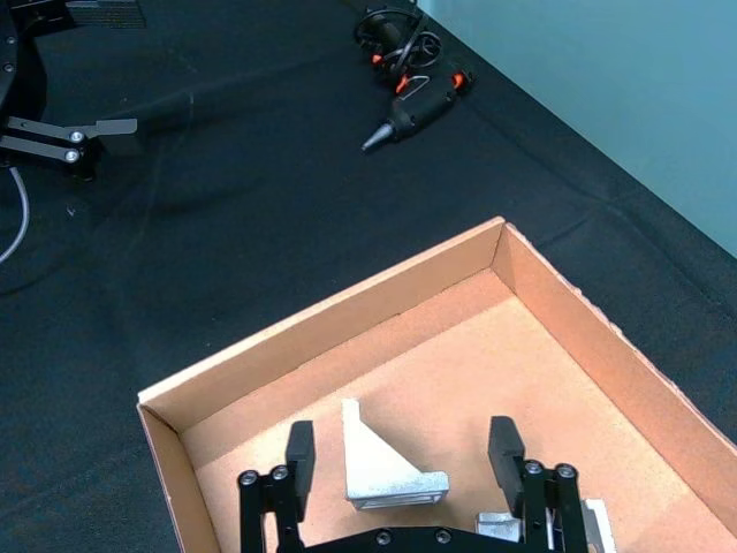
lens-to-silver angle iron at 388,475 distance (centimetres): 17.6
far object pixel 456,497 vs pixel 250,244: pixel 250,244
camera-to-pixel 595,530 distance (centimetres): 16.0
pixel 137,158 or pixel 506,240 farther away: pixel 137,158
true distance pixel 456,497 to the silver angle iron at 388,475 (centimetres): 4.7
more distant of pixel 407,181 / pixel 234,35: pixel 234,35
